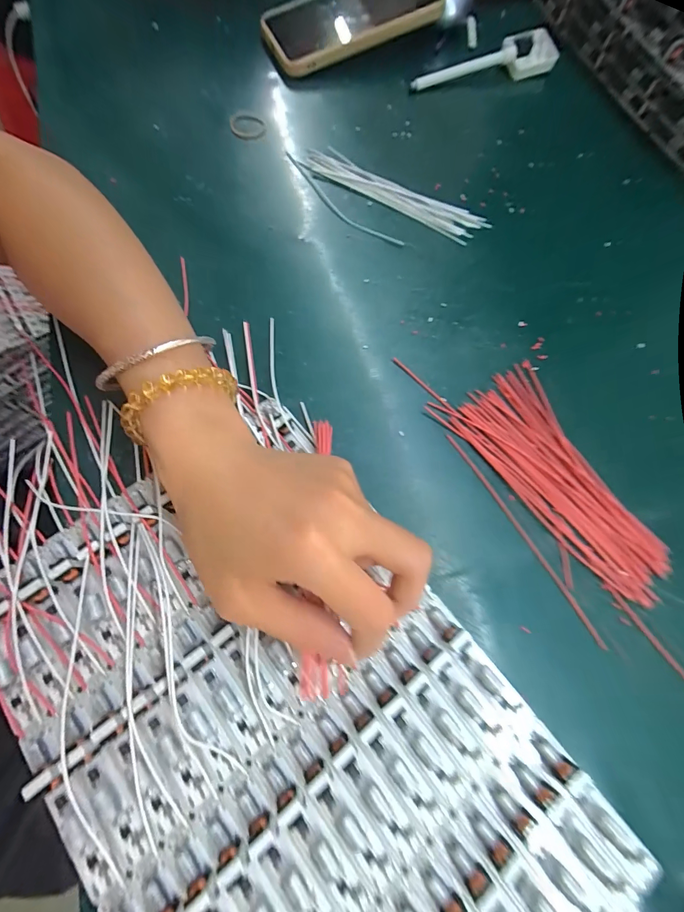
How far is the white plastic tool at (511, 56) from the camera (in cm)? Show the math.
Edges: (409, 89), (557, 47)
Actual span across the line of sight ≈ 13.0 cm
Span in the image = √((557 − 409)² + (89 − 47)²) = 154 px
Focal length ≈ 370 px
Distance from the camera = focal length × actual span / span in the image = 370 × 13.0 / 154 = 31.2 cm
